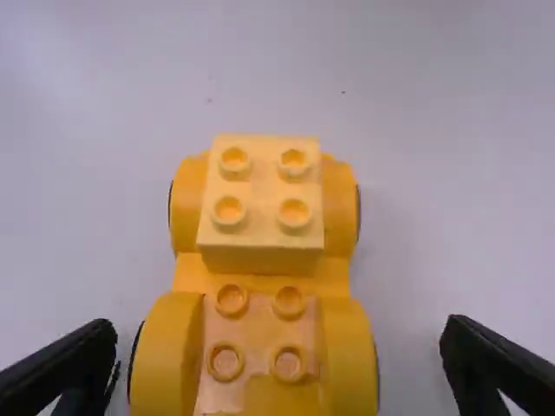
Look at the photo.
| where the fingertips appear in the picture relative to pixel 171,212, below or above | below |
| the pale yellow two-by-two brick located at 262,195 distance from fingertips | 4.0 cm |
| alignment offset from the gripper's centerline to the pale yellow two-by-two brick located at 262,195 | left: 0.5 cm, up: 3.7 cm |
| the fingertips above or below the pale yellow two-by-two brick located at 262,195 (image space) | below |
